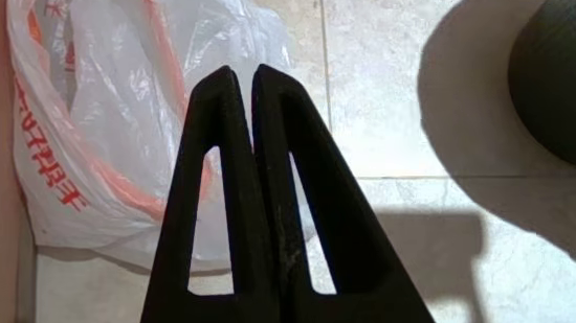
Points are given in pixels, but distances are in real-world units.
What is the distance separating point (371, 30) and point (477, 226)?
23.8cm

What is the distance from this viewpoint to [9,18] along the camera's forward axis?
1.557 feet

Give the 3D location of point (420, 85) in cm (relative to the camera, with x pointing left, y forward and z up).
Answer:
(-14.0, 77.2, 8.5)

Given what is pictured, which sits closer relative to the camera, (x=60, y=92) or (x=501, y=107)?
(x=60, y=92)

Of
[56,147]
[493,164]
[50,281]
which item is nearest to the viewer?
[56,147]

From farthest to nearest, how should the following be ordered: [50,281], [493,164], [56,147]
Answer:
1. [493,164]
2. [50,281]
3. [56,147]

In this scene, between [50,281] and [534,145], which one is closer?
[50,281]

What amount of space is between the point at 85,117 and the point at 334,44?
1.090ft

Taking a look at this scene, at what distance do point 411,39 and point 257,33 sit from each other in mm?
194

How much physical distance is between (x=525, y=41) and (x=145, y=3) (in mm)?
398

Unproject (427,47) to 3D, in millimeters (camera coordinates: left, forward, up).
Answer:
(-151, 789, 129)

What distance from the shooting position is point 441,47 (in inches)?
31.19

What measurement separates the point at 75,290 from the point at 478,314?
39.8cm

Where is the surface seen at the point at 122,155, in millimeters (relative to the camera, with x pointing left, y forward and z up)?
(138, 553, 5)

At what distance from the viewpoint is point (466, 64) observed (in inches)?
31.16

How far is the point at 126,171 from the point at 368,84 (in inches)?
12.44

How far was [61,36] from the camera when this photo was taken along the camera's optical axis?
54.0cm

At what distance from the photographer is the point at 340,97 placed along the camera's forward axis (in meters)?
0.751

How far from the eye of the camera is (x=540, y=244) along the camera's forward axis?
0.749 metres

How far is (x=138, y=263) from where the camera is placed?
65.6 centimetres

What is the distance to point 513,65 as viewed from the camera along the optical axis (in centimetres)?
76.8

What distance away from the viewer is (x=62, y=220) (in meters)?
0.522

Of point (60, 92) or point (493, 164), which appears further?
point (493, 164)
